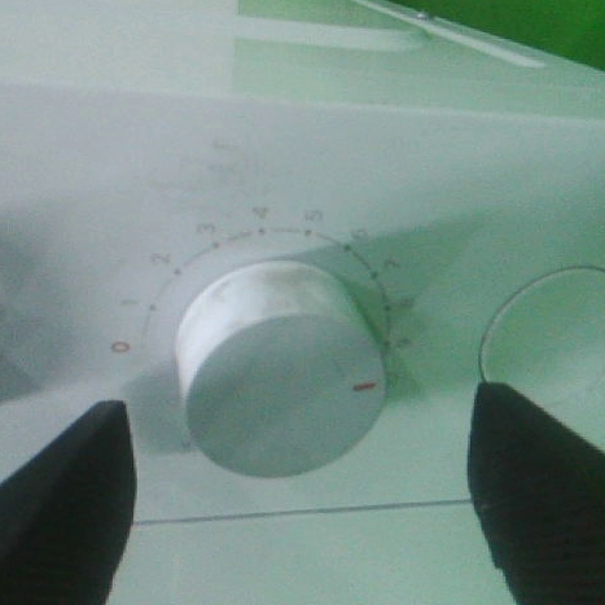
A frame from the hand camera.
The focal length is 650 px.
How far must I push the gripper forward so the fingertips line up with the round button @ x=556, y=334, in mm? 19 millimetres
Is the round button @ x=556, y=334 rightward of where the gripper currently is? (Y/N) Y
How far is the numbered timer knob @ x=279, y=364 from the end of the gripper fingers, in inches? 0.8 inches
